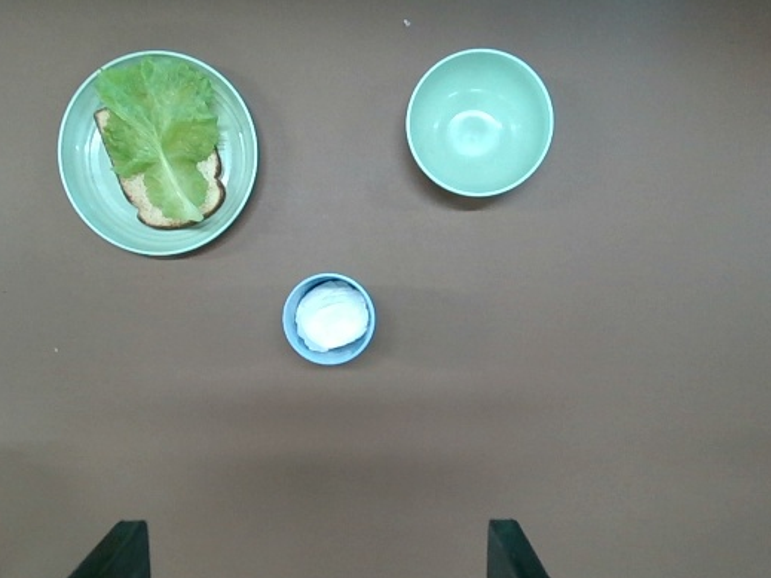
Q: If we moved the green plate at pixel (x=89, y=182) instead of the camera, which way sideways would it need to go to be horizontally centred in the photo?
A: right
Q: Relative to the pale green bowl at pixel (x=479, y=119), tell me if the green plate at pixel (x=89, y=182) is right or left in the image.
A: left
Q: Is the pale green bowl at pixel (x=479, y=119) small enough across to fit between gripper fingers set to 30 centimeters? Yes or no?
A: yes
